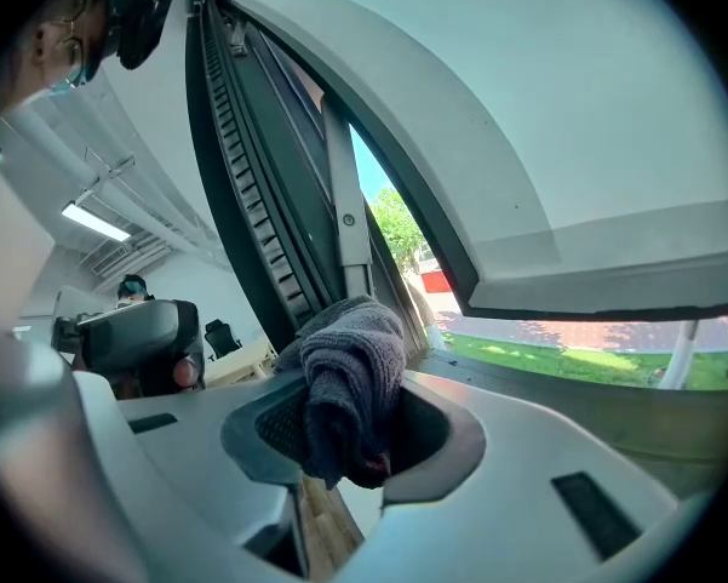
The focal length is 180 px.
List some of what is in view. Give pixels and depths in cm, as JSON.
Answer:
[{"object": "ribbed dark frame rail", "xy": [258, 236], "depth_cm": 13.0}, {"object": "cloth", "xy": [351, 377], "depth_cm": 7.8}]

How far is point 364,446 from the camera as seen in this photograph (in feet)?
0.273

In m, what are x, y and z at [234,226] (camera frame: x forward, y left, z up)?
(0.129, 0.110, 0.055)

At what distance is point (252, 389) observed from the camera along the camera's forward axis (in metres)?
0.070

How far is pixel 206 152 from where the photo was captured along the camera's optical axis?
0.111 metres

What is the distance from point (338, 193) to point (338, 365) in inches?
5.70

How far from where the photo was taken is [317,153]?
168 millimetres

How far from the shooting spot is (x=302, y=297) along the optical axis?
0.146 m

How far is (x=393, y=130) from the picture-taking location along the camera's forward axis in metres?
0.152

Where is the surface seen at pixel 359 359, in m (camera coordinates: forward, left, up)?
(0.080, 0.002, -0.030)

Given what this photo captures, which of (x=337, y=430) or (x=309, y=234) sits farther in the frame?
(x=309, y=234)

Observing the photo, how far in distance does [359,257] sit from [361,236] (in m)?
0.019

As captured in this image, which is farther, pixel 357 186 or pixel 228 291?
pixel 228 291

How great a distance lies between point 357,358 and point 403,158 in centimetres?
18.8

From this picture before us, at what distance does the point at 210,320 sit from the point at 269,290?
3.823m

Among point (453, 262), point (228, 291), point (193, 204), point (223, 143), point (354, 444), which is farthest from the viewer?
point (228, 291)

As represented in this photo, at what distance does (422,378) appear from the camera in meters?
0.091

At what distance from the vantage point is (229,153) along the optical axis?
109 mm
